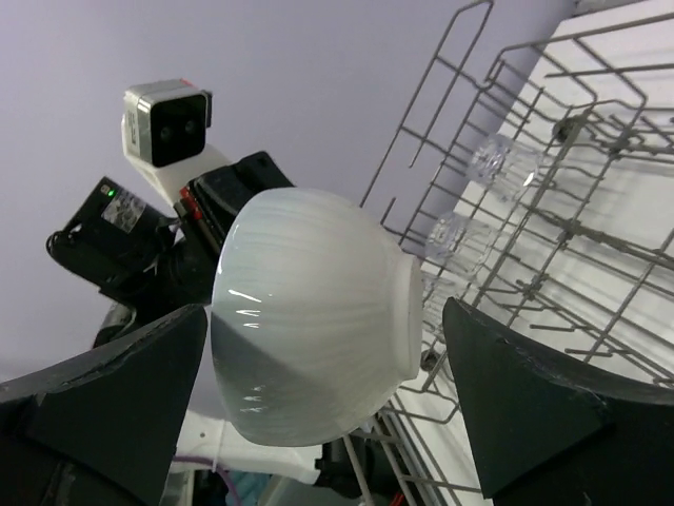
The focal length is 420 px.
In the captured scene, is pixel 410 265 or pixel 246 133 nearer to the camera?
pixel 410 265

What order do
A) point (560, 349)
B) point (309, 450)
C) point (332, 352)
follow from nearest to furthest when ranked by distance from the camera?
point (332, 352)
point (560, 349)
point (309, 450)

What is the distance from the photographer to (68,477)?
7.4 centimetres

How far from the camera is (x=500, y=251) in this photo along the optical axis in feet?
1.721

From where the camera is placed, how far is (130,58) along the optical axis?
0.595 meters

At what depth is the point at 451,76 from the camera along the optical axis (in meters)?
0.704

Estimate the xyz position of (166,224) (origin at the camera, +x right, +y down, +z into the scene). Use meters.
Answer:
(-0.127, -0.024, 0.307)

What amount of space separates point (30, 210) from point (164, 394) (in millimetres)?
689

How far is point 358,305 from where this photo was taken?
15.3 centimetres

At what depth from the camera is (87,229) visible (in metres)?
0.275

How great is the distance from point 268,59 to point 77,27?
10.31 inches

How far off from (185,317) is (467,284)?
533 mm

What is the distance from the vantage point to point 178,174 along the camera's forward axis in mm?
261

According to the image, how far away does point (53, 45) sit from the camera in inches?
22.40

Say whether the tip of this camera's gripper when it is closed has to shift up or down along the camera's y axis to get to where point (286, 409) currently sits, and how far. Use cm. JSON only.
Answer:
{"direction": "down", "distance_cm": 3.7}

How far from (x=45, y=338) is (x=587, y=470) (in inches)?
34.09

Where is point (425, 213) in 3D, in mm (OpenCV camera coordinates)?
(165, -81, 789)

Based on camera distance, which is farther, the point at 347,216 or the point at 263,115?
the point at 263,115

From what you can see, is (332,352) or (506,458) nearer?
(506,458)

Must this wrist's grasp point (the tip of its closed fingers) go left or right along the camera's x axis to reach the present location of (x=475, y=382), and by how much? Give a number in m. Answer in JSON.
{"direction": "right", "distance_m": 0.043}

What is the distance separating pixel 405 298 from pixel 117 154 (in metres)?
0.630

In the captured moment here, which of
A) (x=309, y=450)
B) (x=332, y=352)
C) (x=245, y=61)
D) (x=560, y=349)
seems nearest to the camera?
(x=332, y=352)

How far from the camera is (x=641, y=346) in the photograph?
15.47 inches

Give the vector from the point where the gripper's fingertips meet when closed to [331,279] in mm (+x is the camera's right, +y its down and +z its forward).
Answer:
(2, -11, 3)

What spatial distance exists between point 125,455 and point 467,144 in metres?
0.758

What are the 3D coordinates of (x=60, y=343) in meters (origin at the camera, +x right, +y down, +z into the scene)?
(-0.493, 0.154, 0.729)

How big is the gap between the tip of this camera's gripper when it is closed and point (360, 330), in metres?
0.016
